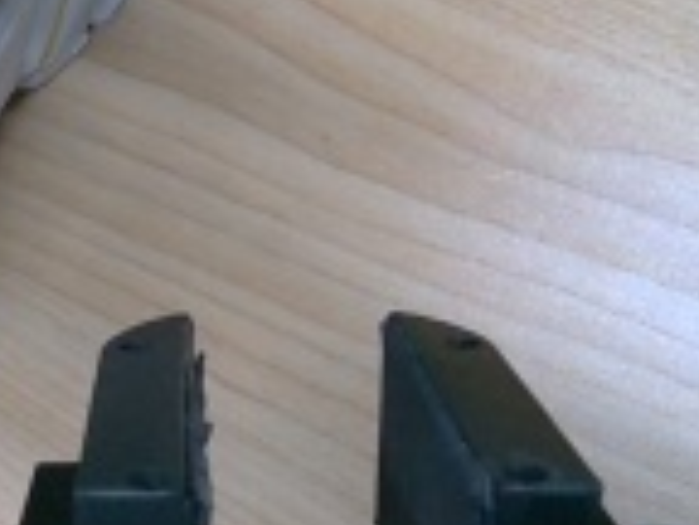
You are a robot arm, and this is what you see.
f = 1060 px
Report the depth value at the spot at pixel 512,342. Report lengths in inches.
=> Approx. 7.3 in.
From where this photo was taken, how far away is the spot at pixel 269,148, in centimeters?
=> Approx. 19.6 cm.
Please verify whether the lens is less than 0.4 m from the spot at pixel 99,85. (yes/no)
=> Yes.
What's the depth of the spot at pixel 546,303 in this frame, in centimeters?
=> Approx. 18.7 cm.
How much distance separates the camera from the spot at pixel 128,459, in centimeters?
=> Approx. 7.9 cm.
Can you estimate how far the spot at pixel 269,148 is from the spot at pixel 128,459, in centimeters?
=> Approx. 12.2 cm.
